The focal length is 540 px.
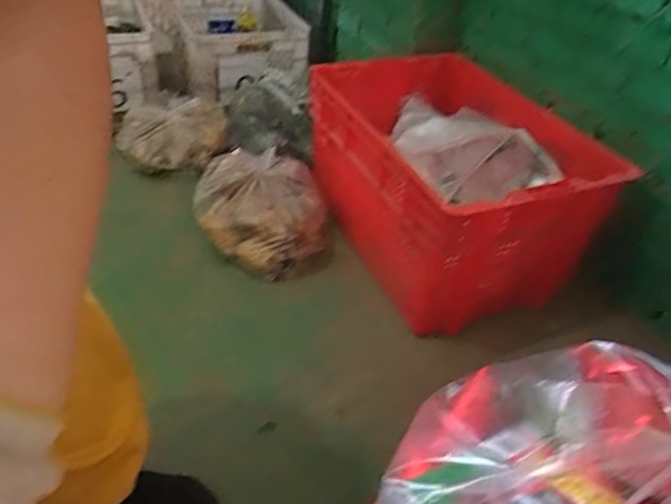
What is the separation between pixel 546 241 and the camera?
3.047 ft

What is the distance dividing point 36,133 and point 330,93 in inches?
36.08

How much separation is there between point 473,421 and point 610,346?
17.3cm

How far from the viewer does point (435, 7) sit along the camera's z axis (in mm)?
1274

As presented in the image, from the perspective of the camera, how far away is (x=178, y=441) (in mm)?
878

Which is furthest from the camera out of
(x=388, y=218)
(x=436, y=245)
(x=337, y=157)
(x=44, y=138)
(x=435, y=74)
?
(x=435, y=74)

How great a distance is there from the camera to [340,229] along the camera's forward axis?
1.24m

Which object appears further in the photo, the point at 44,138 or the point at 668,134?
the point at 668,134

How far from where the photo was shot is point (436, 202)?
0.82m

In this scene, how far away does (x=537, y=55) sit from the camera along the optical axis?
1196 millimetres

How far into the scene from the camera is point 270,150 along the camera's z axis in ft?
4.07

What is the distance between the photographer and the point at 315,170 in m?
1.30

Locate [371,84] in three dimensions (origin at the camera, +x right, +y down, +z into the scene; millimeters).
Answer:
(88, -416, 1356)

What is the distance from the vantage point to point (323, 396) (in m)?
0.90

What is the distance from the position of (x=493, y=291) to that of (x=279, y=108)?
0.73 m

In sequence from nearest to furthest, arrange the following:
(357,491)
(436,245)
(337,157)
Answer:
(357,491)
(436,245)
(337,157)

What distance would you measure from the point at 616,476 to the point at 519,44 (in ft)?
3.25

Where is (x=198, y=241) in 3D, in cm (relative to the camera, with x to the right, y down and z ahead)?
(-28.7, -2.1, 113.7)

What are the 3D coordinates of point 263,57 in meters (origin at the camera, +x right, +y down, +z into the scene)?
(-0.208, -0.559, 1.567)

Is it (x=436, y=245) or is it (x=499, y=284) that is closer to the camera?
(x=436, y=245)

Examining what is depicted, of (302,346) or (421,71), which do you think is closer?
(302,346)

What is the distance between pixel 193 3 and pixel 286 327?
1499 millimetres

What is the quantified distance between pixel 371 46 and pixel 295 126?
1.055 ft
